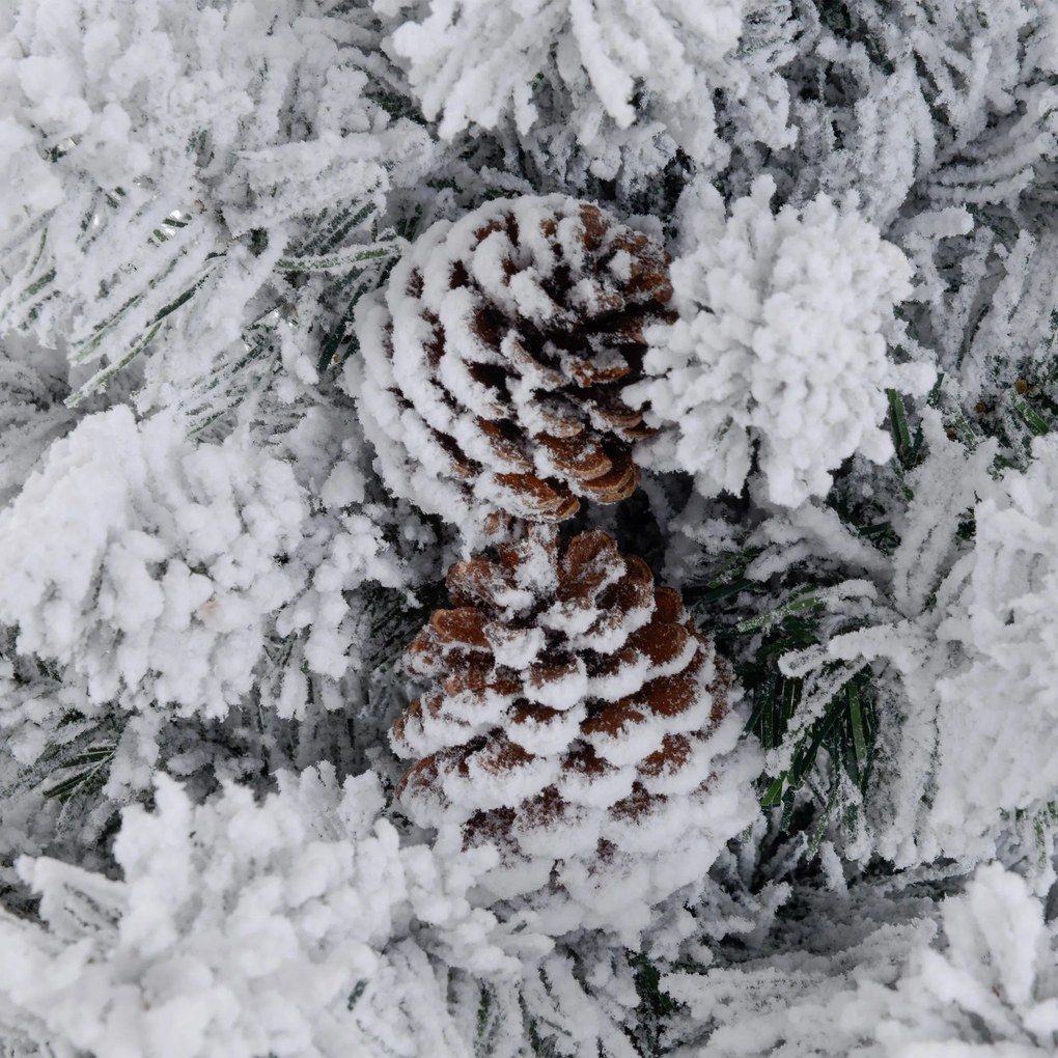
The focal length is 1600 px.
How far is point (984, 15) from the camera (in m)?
0.239
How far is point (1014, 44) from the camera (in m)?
0.242
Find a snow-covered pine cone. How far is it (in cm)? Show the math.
Location: (576, 732)
Edge pixels: (499, 548), (645, 922)
Size in pixels = √((645 - 499)² + (922 - 548)²) = 401 px
Physical size ≈ 6.0 cm
Depth = focal length · physical size / size in pixels = 1600 · 6.0 / 401 = 23.9 cm
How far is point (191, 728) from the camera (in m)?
0.268
